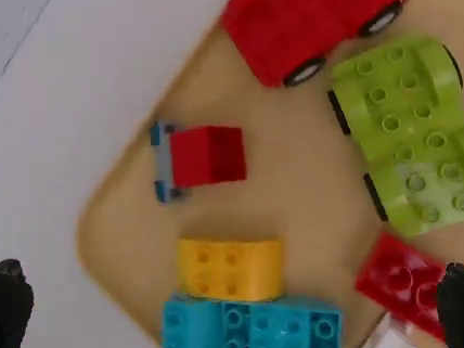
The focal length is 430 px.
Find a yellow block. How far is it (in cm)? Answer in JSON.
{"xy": [231, 270], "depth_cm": 23.9}
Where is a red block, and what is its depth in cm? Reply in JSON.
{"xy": [401, 284], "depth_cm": 20.9}
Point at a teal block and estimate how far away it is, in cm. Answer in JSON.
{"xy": [253, 335], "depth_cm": 23.4}
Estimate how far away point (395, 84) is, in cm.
21.5
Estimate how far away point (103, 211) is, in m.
0.291
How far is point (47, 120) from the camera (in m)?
0.309
